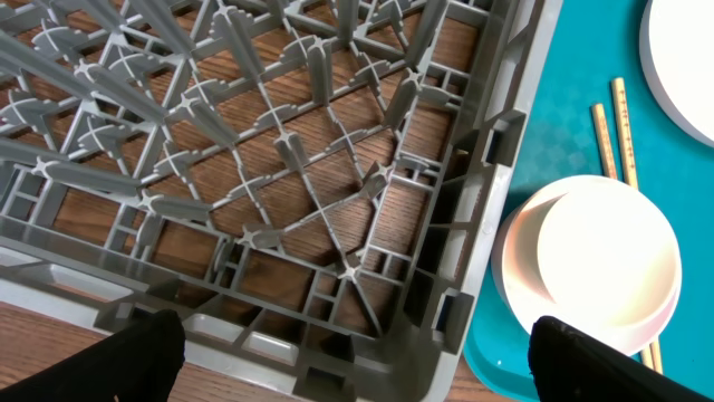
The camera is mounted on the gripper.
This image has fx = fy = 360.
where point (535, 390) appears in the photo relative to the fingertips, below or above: below
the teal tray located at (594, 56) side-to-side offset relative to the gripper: 192 millimetres to the right
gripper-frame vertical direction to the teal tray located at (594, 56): up
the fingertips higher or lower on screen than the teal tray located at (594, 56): lower
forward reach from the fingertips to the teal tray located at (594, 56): 243 millimetres
